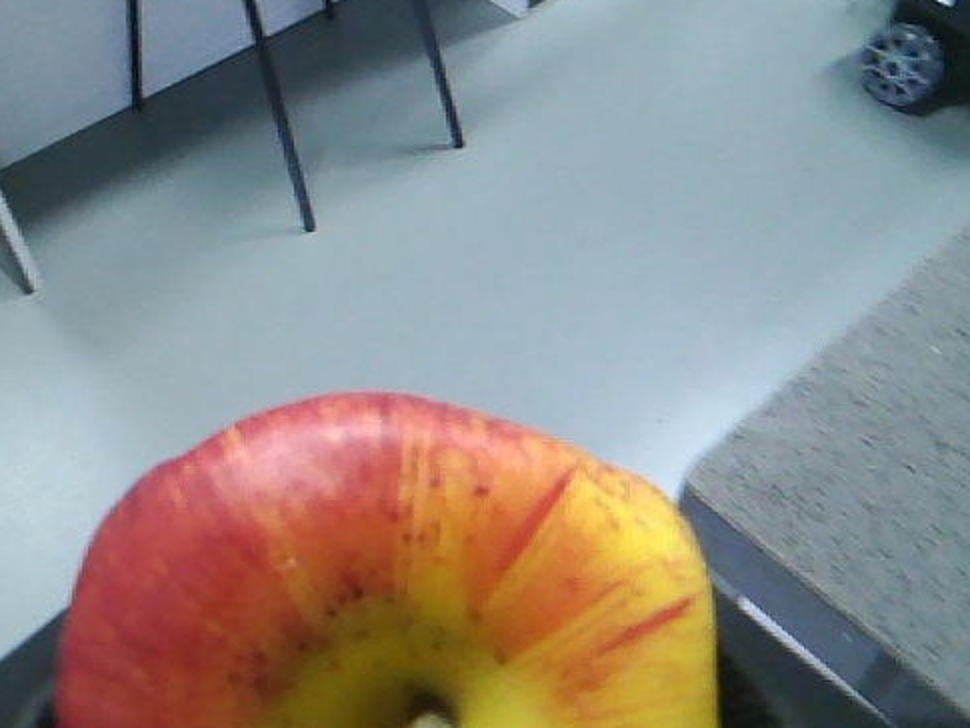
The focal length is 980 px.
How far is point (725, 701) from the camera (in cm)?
8.9
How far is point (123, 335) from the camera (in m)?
1.590
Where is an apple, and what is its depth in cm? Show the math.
Location: (389, 653)
Edge pixels: (61, 654), (715, 654)
Span in the image = 715 - 61 = 654 px
True span ≈ 5.7 cm
Depth = focal length * true span / span in the image = 980 * 5.7 / 654 = 8.5 cm
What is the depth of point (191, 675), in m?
0.083
